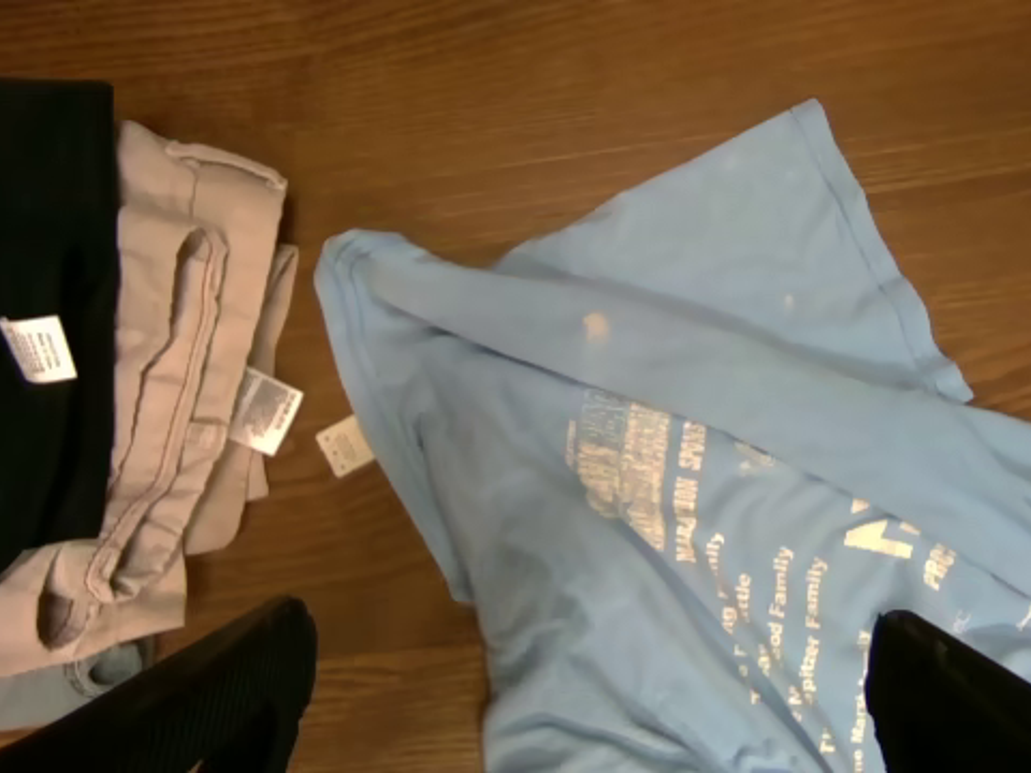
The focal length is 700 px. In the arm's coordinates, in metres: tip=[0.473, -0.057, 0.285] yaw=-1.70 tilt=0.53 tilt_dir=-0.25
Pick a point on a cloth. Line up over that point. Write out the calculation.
Cloth: pixel (95, 587)
Spot straight below the gripper: (555, 484)
Gap right in the image: about -0.192 m
Gap up in the image: about -0.039 m
Image right, in the arm's axes = (cos(yaw), sin(yaw)) = (cos(-1.70), sin(-1.70)) = (-0.129, -0.992)
Image up, in the arm's axes = (-sin(yaw), cos(yaw)) = (0.992, -0.129)
Move = gap right * image right + gap up * image up = -0.192 * (-0.129, -0.992) + (-0.039) * (0.992, -0.129) = (-0.014, 0.195) m
Goal = tip + move = (0.473, -0.057) + (-0.014, 0.195) = (0.459, 0.138) m
Distance to move = sqrt((-0.014)^2 + 0.195^2) = 0.196 m
Lined up before the move (within 0.02 m)? 0.196 >= 0.02, so no
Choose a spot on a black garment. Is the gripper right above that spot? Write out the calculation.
Black garment: pixel (9, 138)
Spot straight below the gripper: (555, 484)
Gap right in the image: about -0.233 m
Gap up in the image: about 0.148 m
Image right, in the arm's axes = (cos(yaw), sin(yaw)) = (cos(-1.70), sin(-1.70)) = (-0.129, -0.992)
Image up, in the arm's axes = (-sin(yaw), cos(yaw)) = (0.992, -0.129)
Move = gap right * image right + gap up * image up = -0.233 * (-0.129, -0.992) + 0.148 * (0.992, -0.129) = (0.177, 0.212) m
Goal = tip + move = (0.473, -0.057) + (0.177, 0.212) = (0.650, 0.155) m
Distance to move = sqrt(0.177^2 + 0.212^2) = 0.276 m
Lined up (within 0.02 m)? 0.276 >= 0.02, so no
